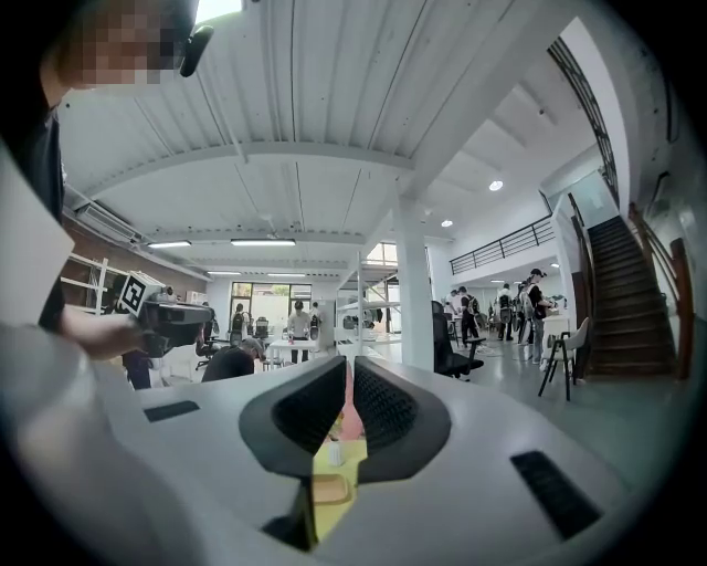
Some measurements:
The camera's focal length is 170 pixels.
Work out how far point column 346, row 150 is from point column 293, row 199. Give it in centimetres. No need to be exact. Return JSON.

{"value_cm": 116}

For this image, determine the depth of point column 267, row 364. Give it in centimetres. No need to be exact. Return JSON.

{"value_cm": 259}

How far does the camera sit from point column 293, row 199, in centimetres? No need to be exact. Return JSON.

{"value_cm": 221}

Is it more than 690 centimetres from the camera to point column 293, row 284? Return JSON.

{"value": false}

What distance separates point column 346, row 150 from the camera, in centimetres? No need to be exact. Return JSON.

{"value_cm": 137}

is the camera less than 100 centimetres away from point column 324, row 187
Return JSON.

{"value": false}

